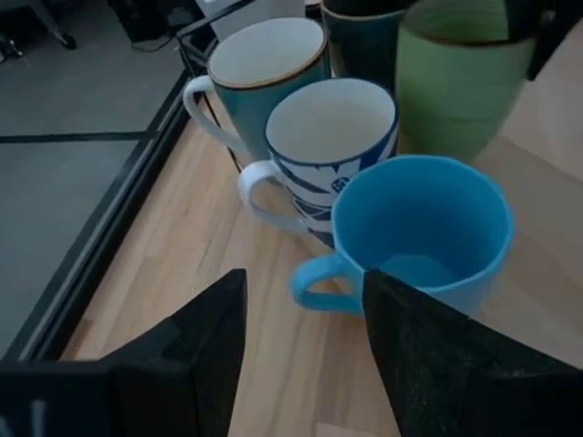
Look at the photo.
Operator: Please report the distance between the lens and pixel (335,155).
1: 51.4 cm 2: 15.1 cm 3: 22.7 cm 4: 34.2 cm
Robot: 3
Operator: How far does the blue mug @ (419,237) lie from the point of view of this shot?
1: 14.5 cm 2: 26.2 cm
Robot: 2
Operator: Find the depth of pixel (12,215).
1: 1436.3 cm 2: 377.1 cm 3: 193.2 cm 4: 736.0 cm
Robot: 3
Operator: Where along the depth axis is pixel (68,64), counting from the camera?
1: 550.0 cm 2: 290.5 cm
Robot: 2
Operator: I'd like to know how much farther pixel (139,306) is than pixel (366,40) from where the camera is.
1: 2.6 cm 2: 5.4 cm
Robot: 2
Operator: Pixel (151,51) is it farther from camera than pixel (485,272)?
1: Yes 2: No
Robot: 1
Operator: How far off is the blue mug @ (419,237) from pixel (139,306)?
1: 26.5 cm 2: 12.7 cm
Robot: 1
